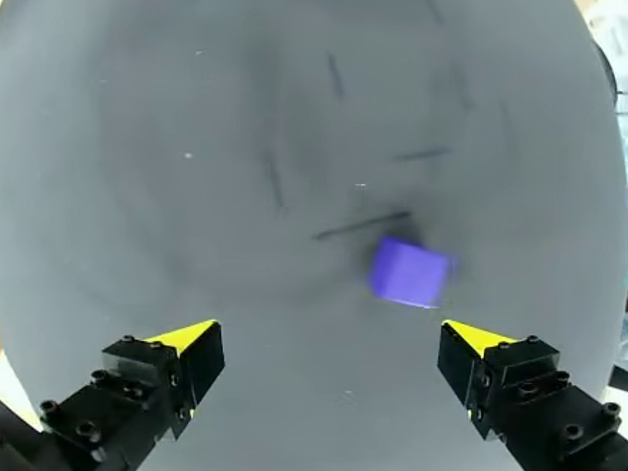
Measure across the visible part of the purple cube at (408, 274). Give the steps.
Real span: about 2.9 cm
Opposite edges: (399, 302), (417, 248)
Span in pixels = sqrt((417 - 399)^2 + (302 - 248)^2) = 57 px
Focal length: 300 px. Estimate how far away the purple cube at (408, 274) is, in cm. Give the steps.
Depth = focal length * real span / span in pixels = 300 * 2.9 / 57 = 15.3 cm
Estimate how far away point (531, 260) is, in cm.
19.4
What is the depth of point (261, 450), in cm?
17.7
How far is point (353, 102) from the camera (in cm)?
16.8
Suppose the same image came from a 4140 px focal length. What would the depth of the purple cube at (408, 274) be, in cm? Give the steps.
Depth = focal length * real span / span in pixels = 4140 * 2.9 / 57 = 210.6 cm
